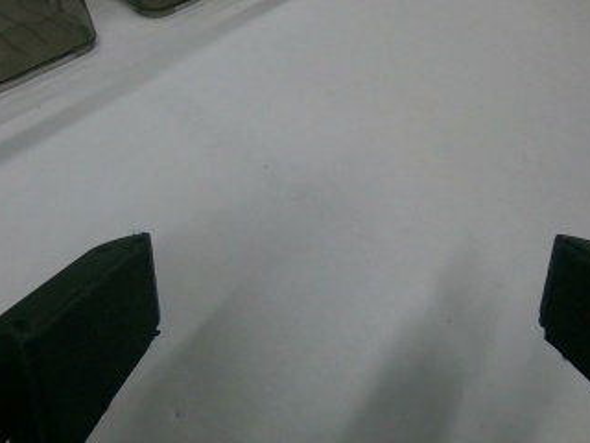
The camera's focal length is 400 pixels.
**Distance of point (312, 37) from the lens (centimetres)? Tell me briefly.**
It's 20 centimeters away.

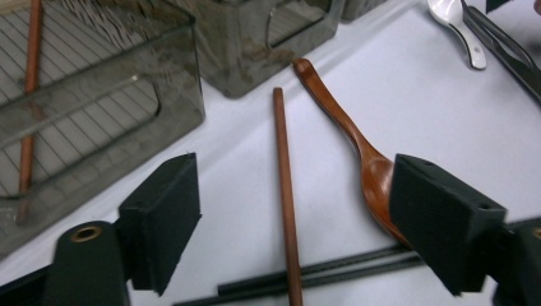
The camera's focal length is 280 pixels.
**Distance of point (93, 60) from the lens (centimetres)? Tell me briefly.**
It's 24 centimeters away.

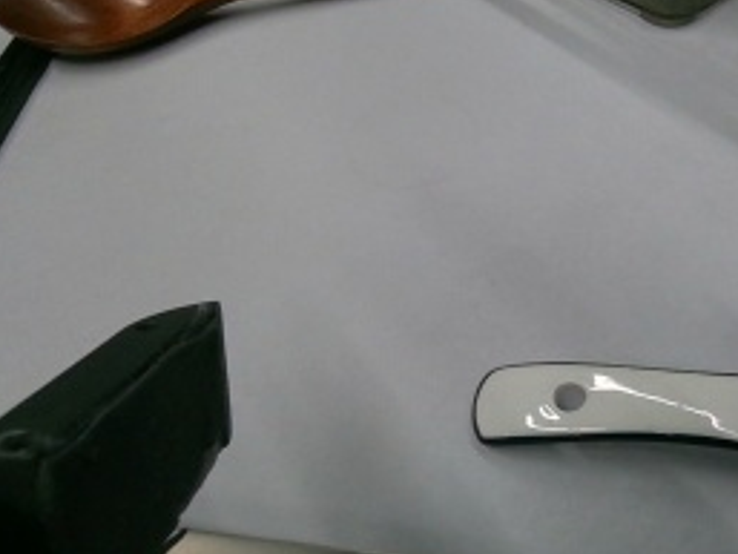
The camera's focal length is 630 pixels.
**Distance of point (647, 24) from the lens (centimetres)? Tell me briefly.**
It's 19 centimeters away.

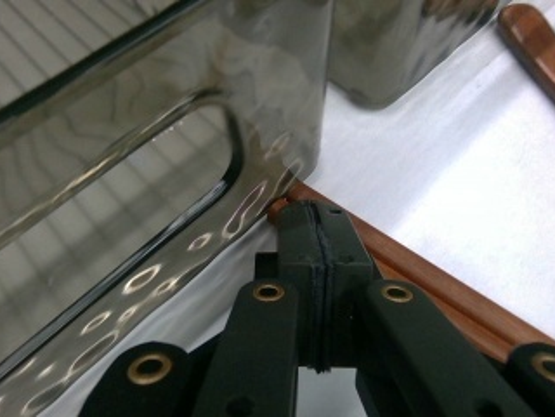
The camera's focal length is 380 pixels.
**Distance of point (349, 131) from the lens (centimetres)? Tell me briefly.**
It's 13 centimeters away.

